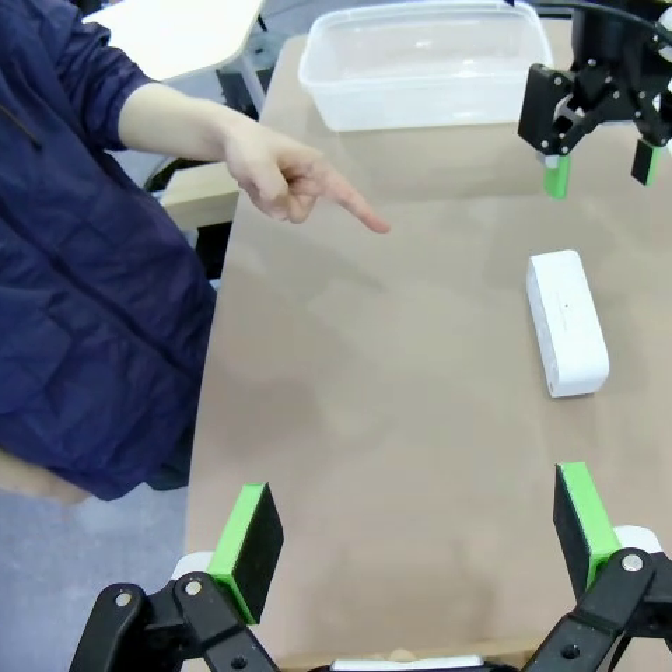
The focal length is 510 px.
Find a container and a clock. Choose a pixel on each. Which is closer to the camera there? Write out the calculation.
Container: at (420, 98), depth ~ 59.9 cm
Clock: at (567, 322), depth ~ 44.5 cm
Comparison: 44.5 < 59.9
Answer: clock
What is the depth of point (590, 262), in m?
0.551
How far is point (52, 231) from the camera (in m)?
0.401
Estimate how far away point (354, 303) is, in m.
0.555
